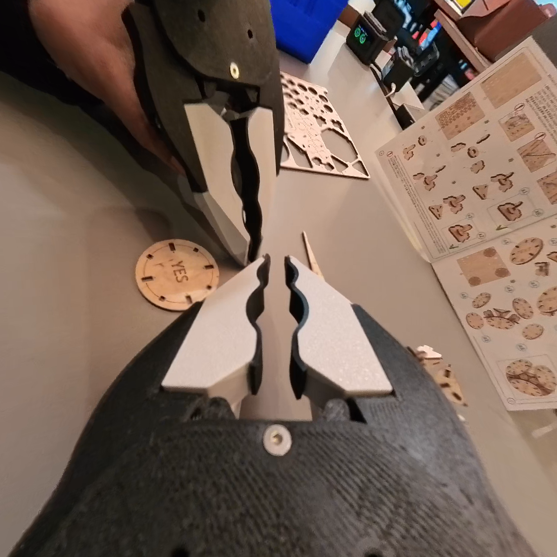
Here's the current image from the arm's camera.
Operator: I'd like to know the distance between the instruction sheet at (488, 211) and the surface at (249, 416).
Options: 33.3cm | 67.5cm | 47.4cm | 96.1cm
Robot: 33.3cm
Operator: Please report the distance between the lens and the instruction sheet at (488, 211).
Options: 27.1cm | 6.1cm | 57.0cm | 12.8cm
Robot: 27.1cm
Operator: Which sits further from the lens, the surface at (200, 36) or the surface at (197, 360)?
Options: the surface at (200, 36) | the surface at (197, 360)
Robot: the surface at (200, 36)
